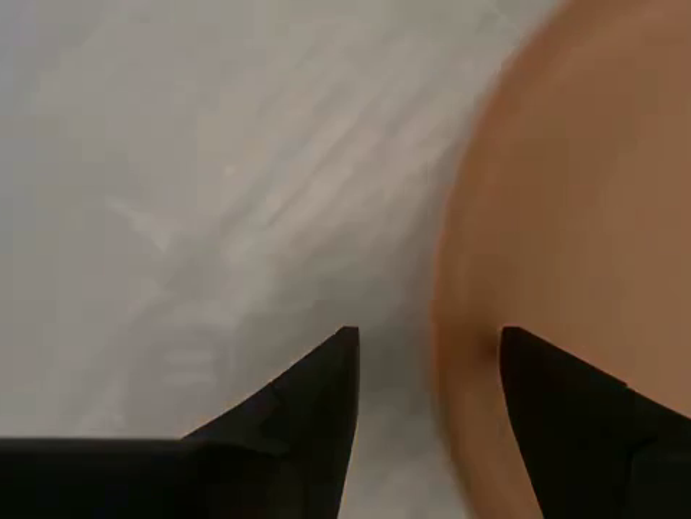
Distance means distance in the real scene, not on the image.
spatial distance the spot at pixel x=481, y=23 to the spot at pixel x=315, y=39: 4 cm
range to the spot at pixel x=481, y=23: 12 cm
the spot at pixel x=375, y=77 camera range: 11 cm
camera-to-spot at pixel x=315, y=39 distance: 11 cm
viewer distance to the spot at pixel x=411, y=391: 11 cm
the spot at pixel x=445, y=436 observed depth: 11 cm
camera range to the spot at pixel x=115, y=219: 11 cm
